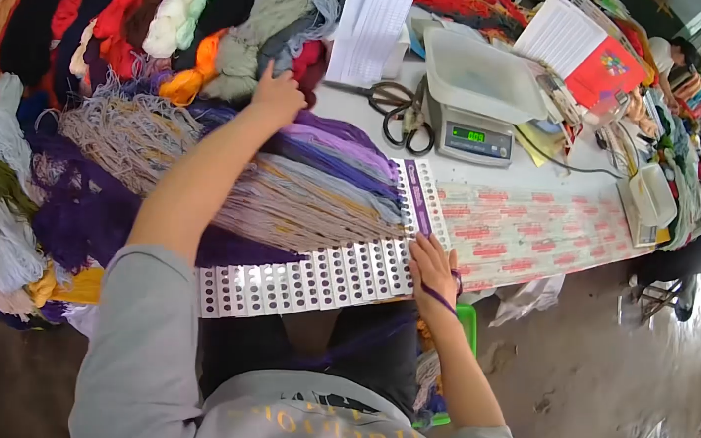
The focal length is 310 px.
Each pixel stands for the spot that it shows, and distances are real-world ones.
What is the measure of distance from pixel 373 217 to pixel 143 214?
0.341 meters

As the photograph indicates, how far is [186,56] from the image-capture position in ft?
1.338

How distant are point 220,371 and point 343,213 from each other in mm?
373

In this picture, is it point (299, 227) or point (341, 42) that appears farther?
point (341, 42)

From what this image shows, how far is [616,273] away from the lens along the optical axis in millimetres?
1553

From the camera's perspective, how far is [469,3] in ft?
2.694

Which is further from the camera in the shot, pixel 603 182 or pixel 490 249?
pixel 603 182

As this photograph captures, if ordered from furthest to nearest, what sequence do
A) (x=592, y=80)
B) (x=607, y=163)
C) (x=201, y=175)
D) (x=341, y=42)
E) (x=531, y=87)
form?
(x=607, y=163) → (x=592, y=80) → (x=531, y=87) → (x=341, y=42) → (x=201, y=175)

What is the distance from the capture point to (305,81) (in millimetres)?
550

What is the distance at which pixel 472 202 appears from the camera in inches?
22.42

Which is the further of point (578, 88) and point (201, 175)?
point (578, 88)

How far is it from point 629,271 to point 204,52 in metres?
2.746

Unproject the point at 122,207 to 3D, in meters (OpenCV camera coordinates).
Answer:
(-0.341, -0.020, 0.359)

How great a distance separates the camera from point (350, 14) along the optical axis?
18.88 inches

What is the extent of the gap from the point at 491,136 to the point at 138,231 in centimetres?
64.3

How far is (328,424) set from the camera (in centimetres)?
27.2

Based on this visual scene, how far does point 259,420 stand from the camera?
0.228m

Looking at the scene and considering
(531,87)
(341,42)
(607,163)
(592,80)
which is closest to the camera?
(341,42)

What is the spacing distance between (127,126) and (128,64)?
0.402 feet

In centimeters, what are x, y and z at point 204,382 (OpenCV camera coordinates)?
(-29.6, 31.7, 49.0)

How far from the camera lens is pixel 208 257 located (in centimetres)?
43.6

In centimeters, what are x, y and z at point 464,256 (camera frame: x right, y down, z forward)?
(21.0, 6.9, 53.2)

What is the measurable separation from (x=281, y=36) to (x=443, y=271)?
0.485 m
